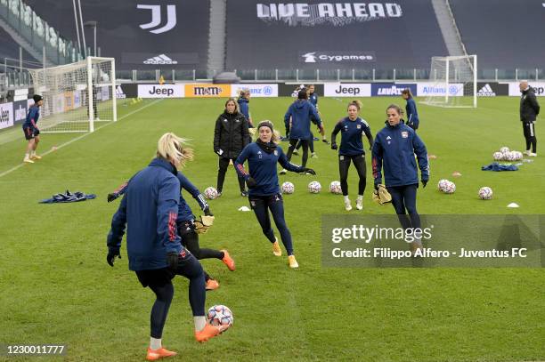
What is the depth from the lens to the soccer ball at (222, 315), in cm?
828.9
